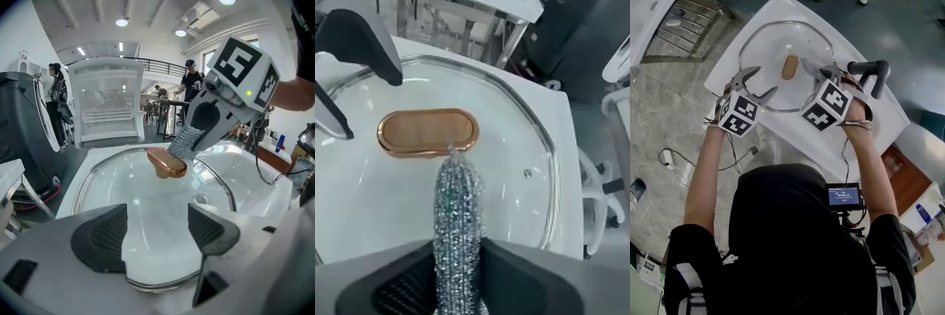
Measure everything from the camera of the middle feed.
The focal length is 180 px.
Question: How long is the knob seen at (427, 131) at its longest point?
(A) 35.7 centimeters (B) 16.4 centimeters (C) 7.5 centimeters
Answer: C

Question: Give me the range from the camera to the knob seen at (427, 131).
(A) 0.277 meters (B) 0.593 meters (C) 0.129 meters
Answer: C

